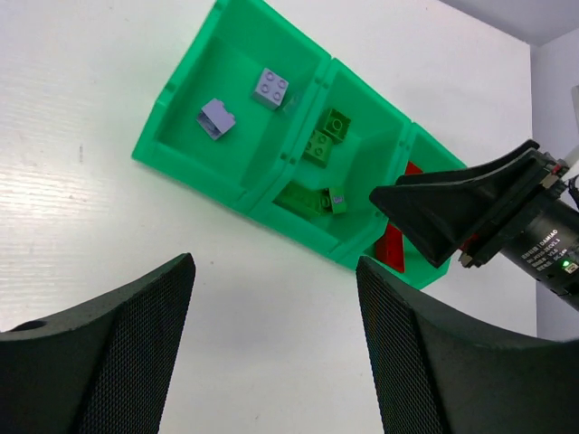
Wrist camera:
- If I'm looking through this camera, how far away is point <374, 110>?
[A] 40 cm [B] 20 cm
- [A]
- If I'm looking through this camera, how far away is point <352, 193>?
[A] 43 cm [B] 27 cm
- [A]
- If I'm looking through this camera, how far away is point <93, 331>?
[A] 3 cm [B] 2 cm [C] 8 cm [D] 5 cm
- [C]
